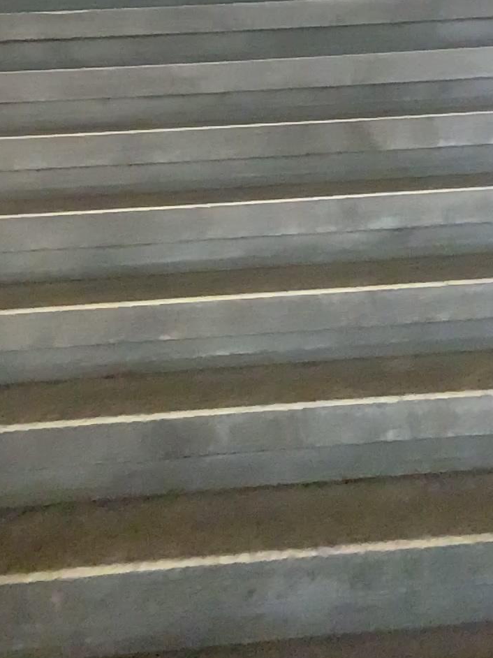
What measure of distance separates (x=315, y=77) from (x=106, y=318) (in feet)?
3.58

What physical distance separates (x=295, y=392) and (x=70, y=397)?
0.45 metres

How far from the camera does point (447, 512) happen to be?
2028 millimetres

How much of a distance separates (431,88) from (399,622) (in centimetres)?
158

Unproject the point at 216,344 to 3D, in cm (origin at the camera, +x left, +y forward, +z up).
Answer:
(6, 236, -3)

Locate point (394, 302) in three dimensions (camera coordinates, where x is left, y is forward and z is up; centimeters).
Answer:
(-33, 247, 6)

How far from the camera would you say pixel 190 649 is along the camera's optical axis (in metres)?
1.94

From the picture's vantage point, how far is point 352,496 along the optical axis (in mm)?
2096

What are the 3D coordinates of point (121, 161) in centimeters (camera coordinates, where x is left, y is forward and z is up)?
(32, 285, 43)

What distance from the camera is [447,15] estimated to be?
130 inches

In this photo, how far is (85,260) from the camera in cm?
254

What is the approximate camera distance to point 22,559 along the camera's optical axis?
1.94 metres

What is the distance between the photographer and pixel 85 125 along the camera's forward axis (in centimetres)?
301

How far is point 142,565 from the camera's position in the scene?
6.28 ft

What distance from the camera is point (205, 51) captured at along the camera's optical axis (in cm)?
328
